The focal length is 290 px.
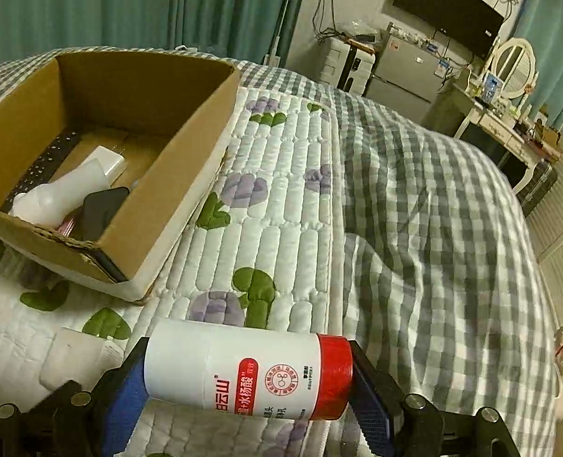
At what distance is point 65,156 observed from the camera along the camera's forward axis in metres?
0.25

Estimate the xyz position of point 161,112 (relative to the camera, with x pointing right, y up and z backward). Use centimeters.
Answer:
(-12.0, 12.5, -26.3)

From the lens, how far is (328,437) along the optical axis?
0.363 ft

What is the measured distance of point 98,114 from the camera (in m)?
0.27

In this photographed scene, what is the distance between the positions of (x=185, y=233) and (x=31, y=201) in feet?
0.47

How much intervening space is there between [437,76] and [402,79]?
235 mm

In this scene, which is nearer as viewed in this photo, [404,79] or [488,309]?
[488,309]

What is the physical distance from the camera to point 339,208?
23.8cm

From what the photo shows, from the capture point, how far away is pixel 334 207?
0.784 feet

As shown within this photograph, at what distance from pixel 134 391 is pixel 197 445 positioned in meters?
0.08

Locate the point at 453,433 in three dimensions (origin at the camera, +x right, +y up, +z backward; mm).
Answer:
(53, -57, -56)

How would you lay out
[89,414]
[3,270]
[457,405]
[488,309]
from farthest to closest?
[3,270] > [488,309] > [457,405] > [89,414]

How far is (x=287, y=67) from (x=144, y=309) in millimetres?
2075

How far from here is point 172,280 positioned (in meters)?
0.21

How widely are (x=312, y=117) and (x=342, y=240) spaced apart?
20.0 cm

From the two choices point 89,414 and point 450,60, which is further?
point 450,60

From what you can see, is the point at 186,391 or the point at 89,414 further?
the point at 186,391

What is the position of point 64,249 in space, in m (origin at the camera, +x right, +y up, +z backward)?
(-0.108, -0.007, -0.113)

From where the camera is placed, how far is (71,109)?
0.856 ft

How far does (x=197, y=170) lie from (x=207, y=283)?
0.08 meters

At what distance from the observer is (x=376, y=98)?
1517mm

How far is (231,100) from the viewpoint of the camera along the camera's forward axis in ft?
0.70

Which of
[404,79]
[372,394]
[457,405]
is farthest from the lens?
[404,79]
